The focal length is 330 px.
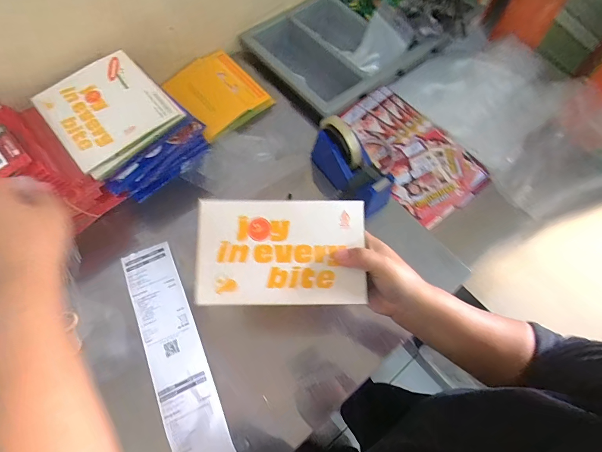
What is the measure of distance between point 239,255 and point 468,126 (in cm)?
61.0

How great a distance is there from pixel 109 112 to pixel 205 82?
22.7cm

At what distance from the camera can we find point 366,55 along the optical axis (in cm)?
78.7

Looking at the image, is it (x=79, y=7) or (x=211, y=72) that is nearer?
(x=79, y=7)

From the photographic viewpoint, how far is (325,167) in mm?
597

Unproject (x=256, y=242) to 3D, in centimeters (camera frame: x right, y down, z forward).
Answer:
(-4.7, 1.7, 34.3)

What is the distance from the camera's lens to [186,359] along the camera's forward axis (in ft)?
1.584

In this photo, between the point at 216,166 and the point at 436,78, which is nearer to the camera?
the point at 216,166

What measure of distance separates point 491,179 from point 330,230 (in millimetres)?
472

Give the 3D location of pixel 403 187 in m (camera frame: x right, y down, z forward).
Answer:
(0.197, -0.073, 0.629)

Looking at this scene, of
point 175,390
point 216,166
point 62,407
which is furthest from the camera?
point 216,166

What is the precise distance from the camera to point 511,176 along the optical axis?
63.0cm

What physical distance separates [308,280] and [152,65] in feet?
1.862

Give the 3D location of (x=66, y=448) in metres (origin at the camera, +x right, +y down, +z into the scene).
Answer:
(-0.161, 0.153, 0.225)

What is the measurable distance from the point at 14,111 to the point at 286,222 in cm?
50.0

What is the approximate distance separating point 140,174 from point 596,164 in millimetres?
841

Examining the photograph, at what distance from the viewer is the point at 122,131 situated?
48.7cm

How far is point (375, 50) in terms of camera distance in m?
0.761

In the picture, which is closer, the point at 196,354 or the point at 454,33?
the point at 196,354

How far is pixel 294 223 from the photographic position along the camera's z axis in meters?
0.352

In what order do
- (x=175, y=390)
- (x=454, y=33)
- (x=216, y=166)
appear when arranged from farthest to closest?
1. (x=454, y=33)
2. (x=216, y=166)
3. (x=175, y=390)

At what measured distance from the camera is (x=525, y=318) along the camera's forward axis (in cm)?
103.5

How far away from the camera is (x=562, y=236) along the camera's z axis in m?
0.856
